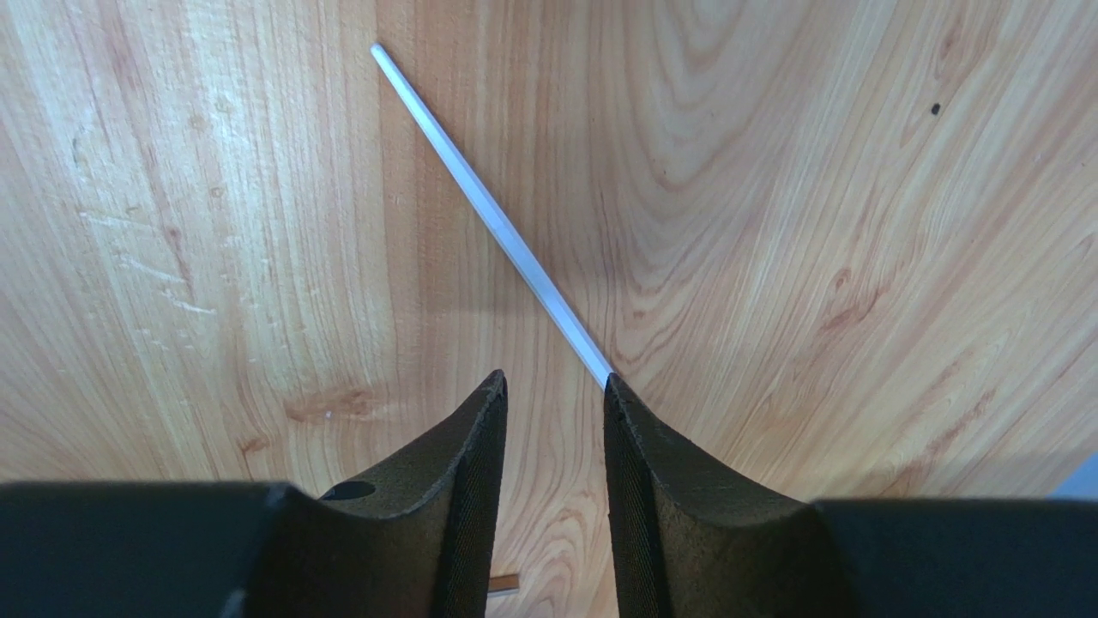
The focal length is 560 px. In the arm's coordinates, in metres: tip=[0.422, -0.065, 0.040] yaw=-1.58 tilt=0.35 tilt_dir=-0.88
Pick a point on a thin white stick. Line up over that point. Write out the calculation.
Thin white stick: pixel (485, 207)
Going straight down, the gripper lands at: (529, 320)
Gap right in the picture: about -0.011 m
Gap up in the picture: about 0.042 m
Picture right, in the arm's axes = (cos(yaw), sin(yaw)) = (cos(-1.58), sin(-1.58)) = (-0.009, -1.000)
Picture up, in the arm's axes = (-sin(yaw), cos(yaw)) = (1.000, -0.009)
Move = gap right * picture right + gap up * picture up = -0.011 * (-0.009, -1.000) + 0.042 * (1.000, -0.009) = (0.042, 0.011) m
New position = tip + move = (0.422, -0.065) + (0.042, 0.011) = (0.464, -0.054) m
Length of the move = sqrt(0.042^2 + 0.011^2) = 0.043 m
Lined up before moving (within 0.02 m)? 0.043 >= 0.02, so no
